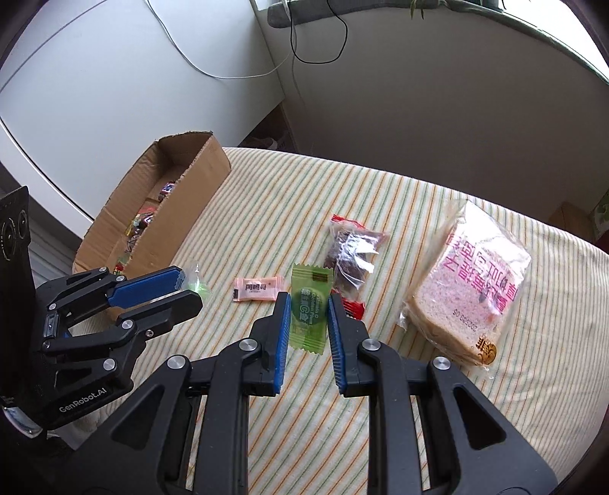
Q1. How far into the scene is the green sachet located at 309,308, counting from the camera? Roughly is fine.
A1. 0.12 m

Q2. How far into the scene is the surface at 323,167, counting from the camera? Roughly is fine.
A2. 0.26 m

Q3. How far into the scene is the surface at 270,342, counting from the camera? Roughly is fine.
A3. 0.08 m

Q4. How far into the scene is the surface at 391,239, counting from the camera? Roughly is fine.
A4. 0.20 m

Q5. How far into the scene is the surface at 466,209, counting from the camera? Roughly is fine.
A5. 0.15 m

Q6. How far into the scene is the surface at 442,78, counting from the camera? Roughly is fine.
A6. 0.36 m

